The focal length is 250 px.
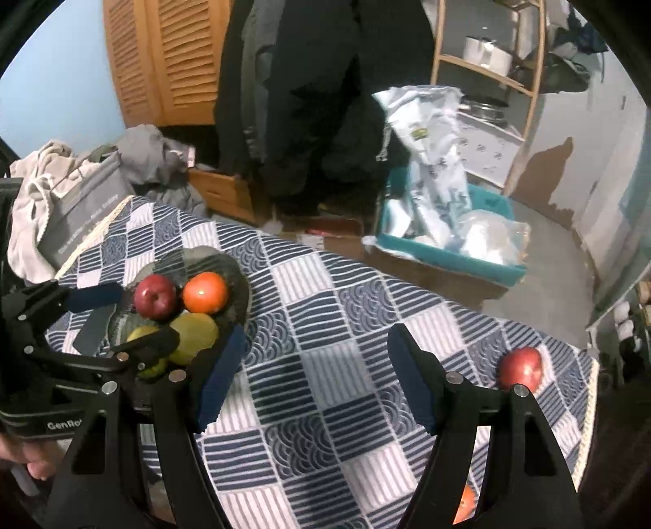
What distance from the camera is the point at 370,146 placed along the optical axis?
19.94 inches

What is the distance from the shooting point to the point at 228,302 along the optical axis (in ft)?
1.14

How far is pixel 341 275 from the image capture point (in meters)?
0.36

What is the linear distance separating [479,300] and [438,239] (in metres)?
0.19

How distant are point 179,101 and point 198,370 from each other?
0.92m

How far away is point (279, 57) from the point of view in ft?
1.21

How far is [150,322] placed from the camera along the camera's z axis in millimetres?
330

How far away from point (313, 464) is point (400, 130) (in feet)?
1.71

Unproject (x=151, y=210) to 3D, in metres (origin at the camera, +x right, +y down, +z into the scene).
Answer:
(-0.362, -0.118, 0.465)

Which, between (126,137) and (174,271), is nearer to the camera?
(174,271)

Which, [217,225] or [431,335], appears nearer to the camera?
[431,335]

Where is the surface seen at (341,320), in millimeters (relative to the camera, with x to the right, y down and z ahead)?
(35, 75, 324)

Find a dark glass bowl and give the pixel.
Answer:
(240,280)

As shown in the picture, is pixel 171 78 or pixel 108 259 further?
pixel 171 78

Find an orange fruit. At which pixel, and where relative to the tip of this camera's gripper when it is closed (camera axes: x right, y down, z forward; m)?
(204, 292), offset (-0.146, 0.002, 0.177)

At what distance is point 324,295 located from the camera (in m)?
0.34

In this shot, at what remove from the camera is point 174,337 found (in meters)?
0.14

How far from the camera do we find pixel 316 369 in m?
0.28

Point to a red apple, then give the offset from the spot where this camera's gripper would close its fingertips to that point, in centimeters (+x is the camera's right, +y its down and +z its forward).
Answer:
(154, 294), offset (-23.2, 0.9, 17.8)

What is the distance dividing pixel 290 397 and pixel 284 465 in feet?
0.28
